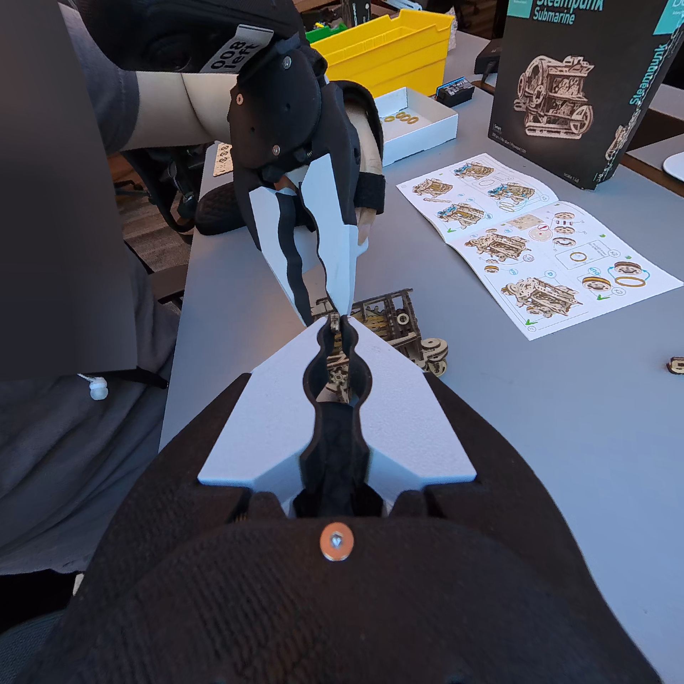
Please report the distance between the lens and the spot at pixel (670, 188).
[1] 31.3 cm
[2] 44.7 cm
-> [1] 31.3 cm
Of the two, the spot at pixel (282, 430) and the spot at pixel (649, 570), which one is farther back?
[1] the spot at pixel (649, 570)
[2] the spot at pixel (282, 430)
-> [1] the spot at pixel (649, 570)
Tell me the distance between the camera and the spot at pixel (284, 489).
[1] 6.9 cm
[2] 3.7 cm
[3] 2.0 cm
-> [1] 6.9 cm
Estimate how far the spot at pixel (670, 188) lies from the spot at pixel (284, 489) in the physical scene.
[1] 49.0 cm
[2] 26.1 cm
-> [1] 49.0 cm
